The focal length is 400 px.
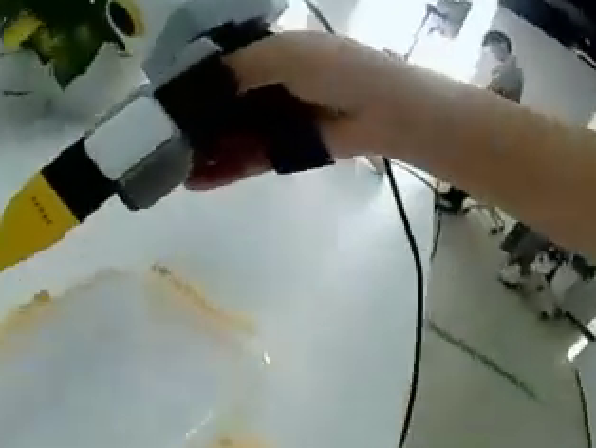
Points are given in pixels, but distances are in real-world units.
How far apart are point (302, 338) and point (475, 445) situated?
1.392m

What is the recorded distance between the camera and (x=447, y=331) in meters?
1.798

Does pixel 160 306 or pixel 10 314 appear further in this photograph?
pixel 160 306

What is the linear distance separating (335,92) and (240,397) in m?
0.193

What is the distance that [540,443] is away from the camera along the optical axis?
1.398 m

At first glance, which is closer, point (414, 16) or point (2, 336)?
point (2, 336)

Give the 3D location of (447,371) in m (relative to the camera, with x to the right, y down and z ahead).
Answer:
(0.664, 0.581, 1.568)

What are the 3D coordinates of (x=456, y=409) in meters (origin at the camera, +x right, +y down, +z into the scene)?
(0.668, 0.680, 1.402)

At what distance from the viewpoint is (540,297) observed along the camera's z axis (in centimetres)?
262.1

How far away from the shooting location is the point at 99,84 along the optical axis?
51.4cm

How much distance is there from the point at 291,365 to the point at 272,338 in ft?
0.088

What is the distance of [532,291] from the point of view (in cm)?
265.1

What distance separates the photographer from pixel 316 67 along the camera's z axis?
177mm

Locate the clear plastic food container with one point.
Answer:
[73,409]

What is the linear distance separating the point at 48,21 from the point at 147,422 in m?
0.504

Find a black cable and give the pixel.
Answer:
(420, 302)

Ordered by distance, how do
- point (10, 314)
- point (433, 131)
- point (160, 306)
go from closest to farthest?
point (433, 131) → point (10, 314) → point (160, 306)

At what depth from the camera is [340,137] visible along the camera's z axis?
8.13 inches

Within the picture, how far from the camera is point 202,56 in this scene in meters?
0.150
